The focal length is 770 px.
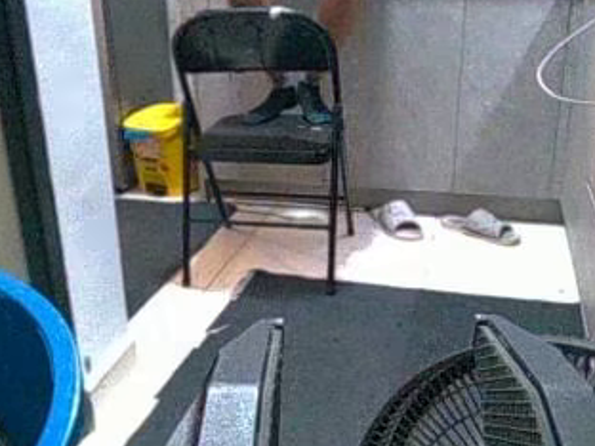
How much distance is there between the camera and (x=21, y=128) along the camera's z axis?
3.901 feet

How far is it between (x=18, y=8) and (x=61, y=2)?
112mm

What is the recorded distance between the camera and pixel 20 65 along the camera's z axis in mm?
1163

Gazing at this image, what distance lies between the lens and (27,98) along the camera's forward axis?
3.883 feet

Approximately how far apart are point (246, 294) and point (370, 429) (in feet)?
4.22

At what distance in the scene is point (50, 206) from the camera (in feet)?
4.10

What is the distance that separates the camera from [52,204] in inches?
49.42

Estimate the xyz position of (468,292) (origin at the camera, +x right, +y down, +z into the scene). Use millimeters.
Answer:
(417, 171, 1885)

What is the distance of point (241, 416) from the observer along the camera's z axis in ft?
0.27

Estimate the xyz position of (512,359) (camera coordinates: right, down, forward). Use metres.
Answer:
(0.026, 0.017, 0.094)

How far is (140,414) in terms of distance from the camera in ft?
4.72

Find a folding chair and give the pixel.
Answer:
[260, 107]

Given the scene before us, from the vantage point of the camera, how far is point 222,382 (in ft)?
0.29
